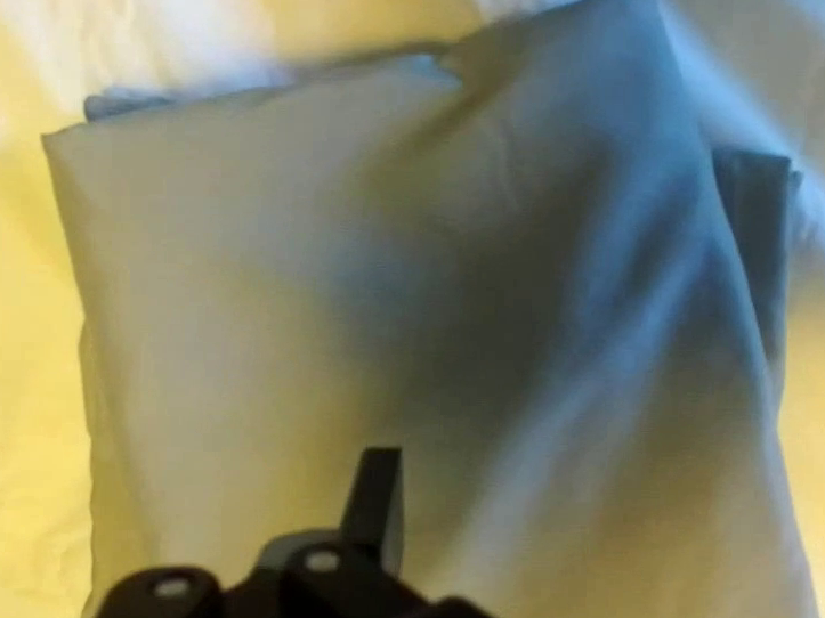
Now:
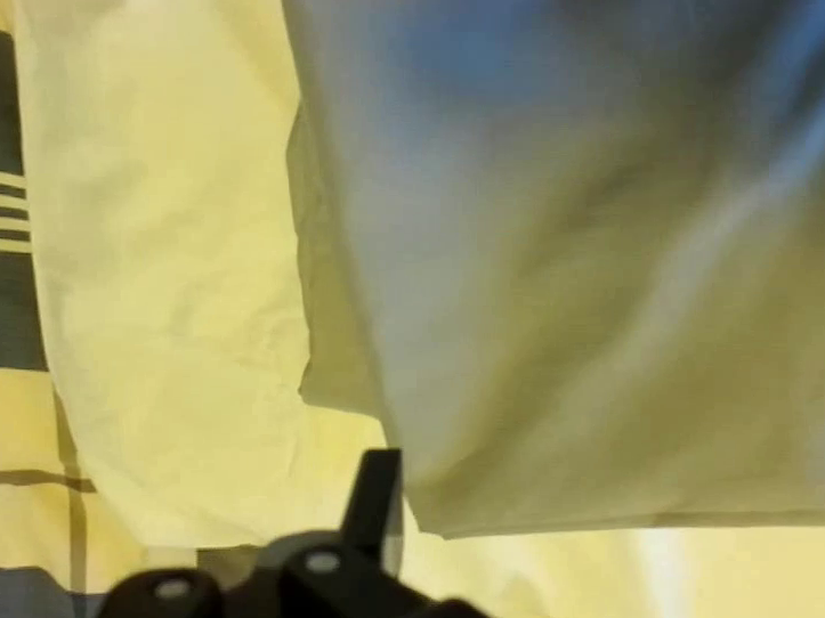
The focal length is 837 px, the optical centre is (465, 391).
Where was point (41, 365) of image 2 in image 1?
out of view
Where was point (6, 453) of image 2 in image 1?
out of view
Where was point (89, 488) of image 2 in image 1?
out of view
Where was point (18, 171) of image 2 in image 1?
out of view
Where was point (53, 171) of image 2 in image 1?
out of view
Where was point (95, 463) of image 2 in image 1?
out of view
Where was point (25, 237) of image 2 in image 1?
out of view
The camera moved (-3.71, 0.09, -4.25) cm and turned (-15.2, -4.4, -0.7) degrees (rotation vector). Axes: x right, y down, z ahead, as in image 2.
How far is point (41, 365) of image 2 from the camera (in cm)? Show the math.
In image 1: out of view, so can't triangulate
Estimated depth ≈ 41.9 cm
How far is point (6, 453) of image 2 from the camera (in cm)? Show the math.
In image 1: out of view, so can't triangulate
Estimated depth ≈ 45.0 cm
